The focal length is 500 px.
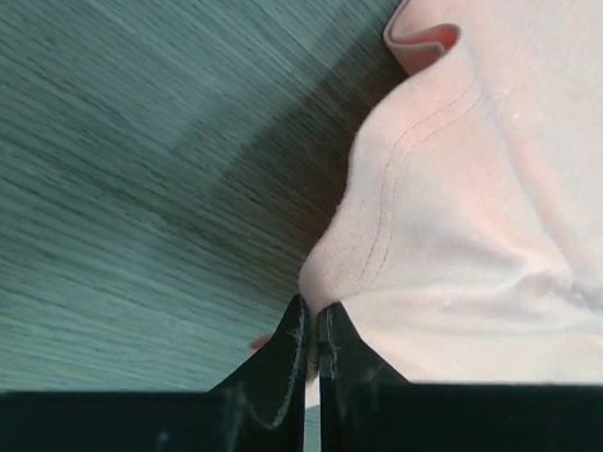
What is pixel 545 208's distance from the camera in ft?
0.857

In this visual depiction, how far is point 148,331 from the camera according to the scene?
0.176m

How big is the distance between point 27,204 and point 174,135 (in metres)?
0.045

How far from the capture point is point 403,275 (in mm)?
206

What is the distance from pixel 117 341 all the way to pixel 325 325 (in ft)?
0.290

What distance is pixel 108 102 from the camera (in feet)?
0.469

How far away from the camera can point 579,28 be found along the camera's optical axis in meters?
0.233

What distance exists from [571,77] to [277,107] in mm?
163

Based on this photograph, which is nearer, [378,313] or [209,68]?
[209,68]

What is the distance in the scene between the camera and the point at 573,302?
31.3 centimetres

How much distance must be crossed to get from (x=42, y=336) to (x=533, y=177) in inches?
8.90

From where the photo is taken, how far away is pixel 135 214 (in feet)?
0.520

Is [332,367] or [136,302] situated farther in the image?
[136,302]

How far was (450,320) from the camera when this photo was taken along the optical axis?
0.798 ft

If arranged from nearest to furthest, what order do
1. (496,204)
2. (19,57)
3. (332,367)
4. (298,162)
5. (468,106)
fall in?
(332,367) < (19,57) < (298,162) < (468,106) < (496,204)

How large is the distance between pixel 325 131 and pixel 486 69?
8.1 centimetres

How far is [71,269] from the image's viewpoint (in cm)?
15.5

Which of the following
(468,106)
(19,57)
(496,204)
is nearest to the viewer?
(19,57)

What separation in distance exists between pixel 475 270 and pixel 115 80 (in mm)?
172

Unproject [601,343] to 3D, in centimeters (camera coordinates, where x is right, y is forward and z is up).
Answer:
(23.0, 36.6, -9.0)

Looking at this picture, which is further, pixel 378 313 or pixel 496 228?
pixel 496 228

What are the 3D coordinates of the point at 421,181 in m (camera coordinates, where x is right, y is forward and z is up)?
(0.048, 0.196, 0.018)

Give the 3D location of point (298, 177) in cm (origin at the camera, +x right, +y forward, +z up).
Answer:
(-0.1, 18.4, 1.8)
